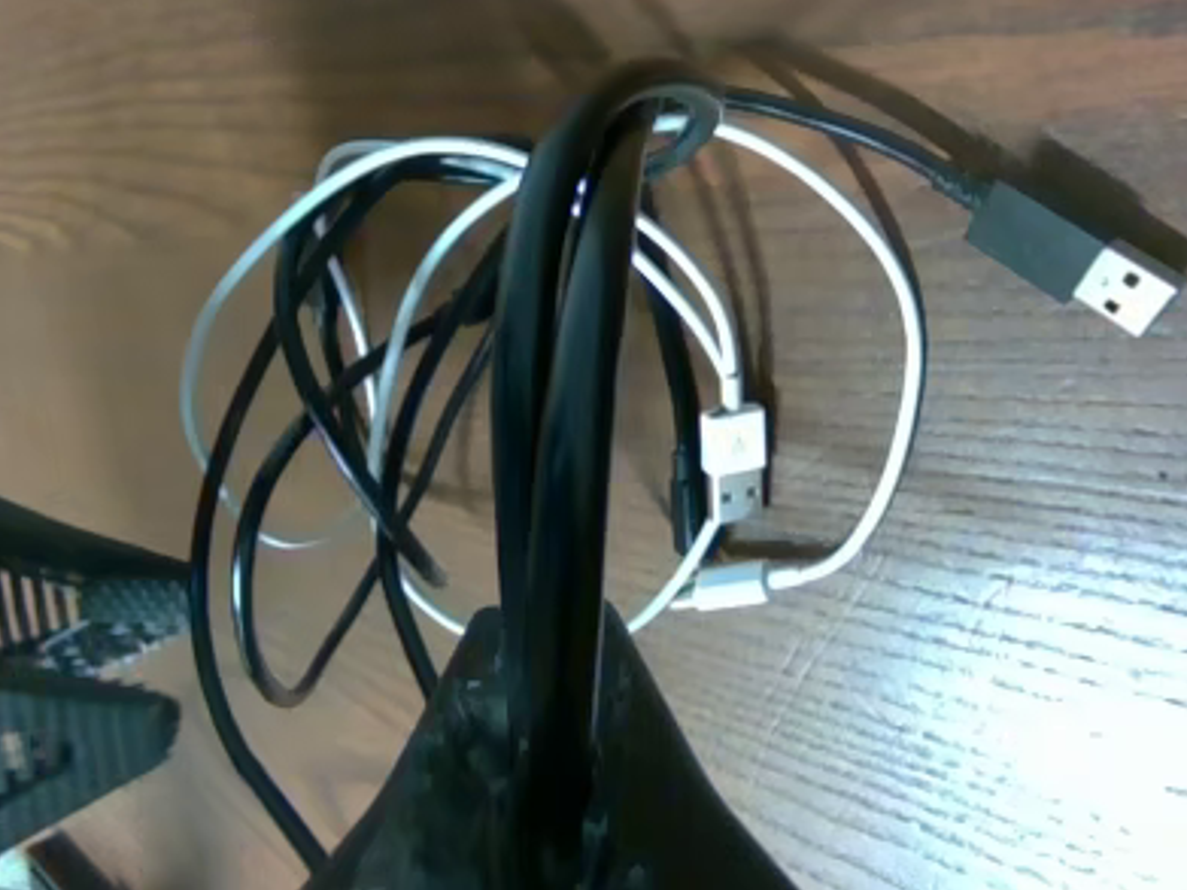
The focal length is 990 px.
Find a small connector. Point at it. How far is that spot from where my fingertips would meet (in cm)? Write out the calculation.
Where the fingertips would meet: at (519, 706), depth ≈ 9.5 cm
Small connector: at (1088, 268), depth ≈ 16.5 cm
Ahead = object depth - fingertip depth = 16.5 - 9.5 = 7.0 cm
Right of the fingertips ≈ 9.5 cm
Down from the fingertips ≈ -4.8 cm
Distance = sqrt(ahead^2 + right^2 + down^2) = sqrt(7.0^2 + 9.5^2 + (-4.8)^2) = 12.7 cm
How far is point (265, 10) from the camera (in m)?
0.342
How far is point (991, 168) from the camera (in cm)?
18.0
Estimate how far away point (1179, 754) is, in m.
0.170
